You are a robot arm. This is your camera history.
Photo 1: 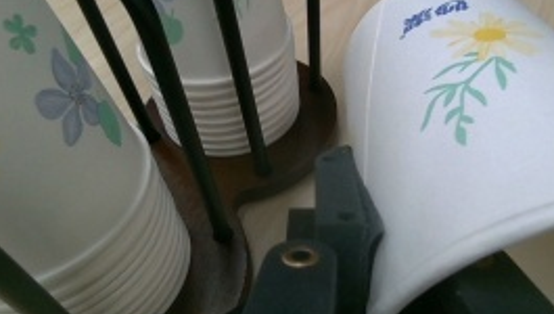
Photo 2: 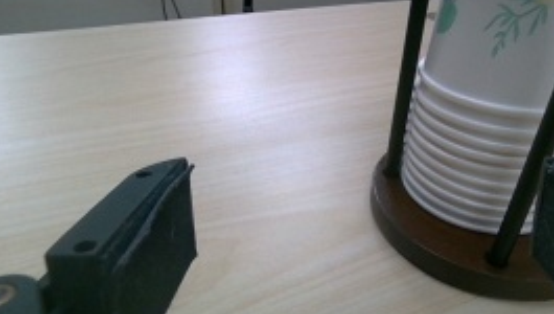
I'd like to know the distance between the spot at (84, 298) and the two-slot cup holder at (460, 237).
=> Approx. 145 millimeters.
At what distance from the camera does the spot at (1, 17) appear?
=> Approx. 1301 millimeters.
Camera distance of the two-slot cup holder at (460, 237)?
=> Approx. 172 millimeters.
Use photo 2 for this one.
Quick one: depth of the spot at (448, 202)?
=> Approx. 175 millimeters.
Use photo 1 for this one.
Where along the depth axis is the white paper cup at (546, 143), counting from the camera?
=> Approx. 58 millimeters.
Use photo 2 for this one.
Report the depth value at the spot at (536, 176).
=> Approx. 134 millimeters.
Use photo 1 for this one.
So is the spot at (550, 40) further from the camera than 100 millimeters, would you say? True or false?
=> False.
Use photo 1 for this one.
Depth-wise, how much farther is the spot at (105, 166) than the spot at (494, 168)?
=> Approx. 70 millimeters.
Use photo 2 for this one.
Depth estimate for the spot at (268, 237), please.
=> Approx. 194 millimeters.
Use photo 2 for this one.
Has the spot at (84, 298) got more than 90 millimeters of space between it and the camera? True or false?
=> False.
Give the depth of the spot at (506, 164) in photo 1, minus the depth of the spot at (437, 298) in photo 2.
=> -104 millimeters.
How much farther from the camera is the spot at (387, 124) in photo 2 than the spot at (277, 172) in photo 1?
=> 61 millimeters.
